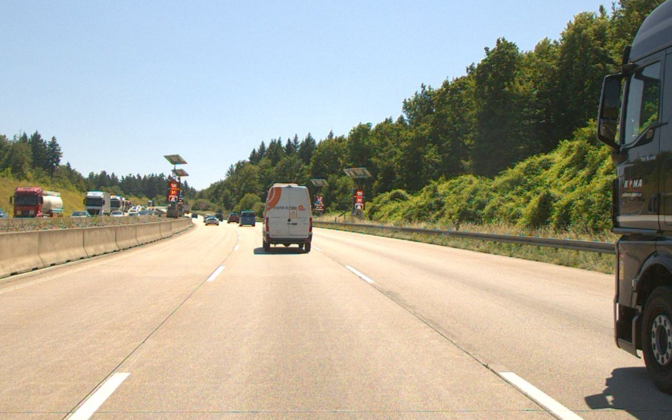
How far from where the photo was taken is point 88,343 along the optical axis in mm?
10276

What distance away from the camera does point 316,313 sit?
13.6 meters

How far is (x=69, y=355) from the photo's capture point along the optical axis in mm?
9438

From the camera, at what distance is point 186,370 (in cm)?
862

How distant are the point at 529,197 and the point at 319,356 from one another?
40.4 meters

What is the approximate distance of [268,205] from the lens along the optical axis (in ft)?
112

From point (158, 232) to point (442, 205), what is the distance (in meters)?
28.8

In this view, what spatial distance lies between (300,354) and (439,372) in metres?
1.87

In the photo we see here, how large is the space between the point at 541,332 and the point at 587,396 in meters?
4.11

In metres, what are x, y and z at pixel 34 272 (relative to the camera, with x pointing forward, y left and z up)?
(22.69, 7.94, -1.58)

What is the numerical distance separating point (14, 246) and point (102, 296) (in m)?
6.81

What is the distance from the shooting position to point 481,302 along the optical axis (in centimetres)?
1542

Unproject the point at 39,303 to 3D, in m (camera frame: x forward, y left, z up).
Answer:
(14.88, 5.13, -1.55)

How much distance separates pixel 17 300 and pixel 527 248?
22.2 m

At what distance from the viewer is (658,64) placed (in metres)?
7.83

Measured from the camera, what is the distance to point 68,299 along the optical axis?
617 inches

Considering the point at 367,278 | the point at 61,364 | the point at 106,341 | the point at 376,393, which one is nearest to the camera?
the point at 376,393

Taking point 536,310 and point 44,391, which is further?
point 536,310

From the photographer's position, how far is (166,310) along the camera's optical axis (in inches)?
549

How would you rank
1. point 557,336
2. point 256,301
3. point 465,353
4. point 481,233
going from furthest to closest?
point 481,233
point 256,301
point 557,336
point 465,353

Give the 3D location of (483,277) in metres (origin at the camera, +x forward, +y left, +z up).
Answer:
(21.72, -3.67, -1.59)

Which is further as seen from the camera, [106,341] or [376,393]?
[106,341]

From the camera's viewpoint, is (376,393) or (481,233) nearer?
(376,393)
